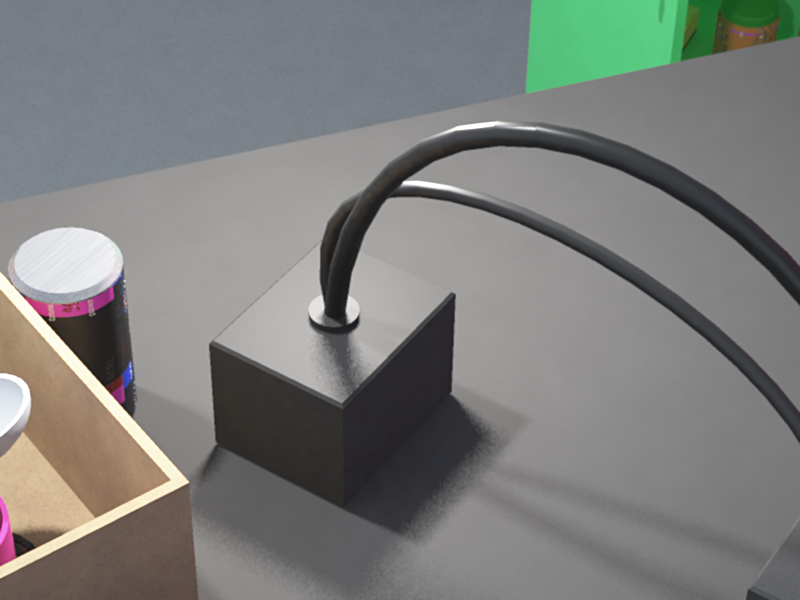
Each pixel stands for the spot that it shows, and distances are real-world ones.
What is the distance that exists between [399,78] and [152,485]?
2.052 meters

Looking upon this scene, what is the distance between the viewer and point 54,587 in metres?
1.039

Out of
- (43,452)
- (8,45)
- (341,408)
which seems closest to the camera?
(341,408)

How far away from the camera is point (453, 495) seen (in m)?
1.216

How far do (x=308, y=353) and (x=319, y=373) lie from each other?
0.018 m

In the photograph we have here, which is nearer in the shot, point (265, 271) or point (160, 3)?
point (265, 271)

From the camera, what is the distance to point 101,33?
3167 mm

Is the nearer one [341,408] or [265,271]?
[341,408]

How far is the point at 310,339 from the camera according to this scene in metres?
1.190

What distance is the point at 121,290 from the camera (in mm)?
1190

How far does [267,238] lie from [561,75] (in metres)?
1.290

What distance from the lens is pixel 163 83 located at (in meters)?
3.072

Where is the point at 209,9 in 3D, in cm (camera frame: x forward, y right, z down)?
(322.0, -30.0, -45.7)

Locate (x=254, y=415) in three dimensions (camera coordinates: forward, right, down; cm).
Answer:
(120.4, -8.6, 6.8)

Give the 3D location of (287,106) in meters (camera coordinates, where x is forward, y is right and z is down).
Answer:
(3.033, -0.167, -0.287)

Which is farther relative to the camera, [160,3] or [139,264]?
[160,3]

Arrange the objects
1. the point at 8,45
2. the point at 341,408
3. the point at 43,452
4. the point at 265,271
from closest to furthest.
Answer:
the point at 341,408, the point at 43,452, the point at 265,271, the point at 8,45

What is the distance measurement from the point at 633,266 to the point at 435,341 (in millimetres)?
177

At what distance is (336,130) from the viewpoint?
299.1cm

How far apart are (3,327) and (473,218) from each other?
0.362 m

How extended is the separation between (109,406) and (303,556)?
0.157 m

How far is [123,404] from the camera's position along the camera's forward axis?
1.239 m

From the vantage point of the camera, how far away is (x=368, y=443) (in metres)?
1.200
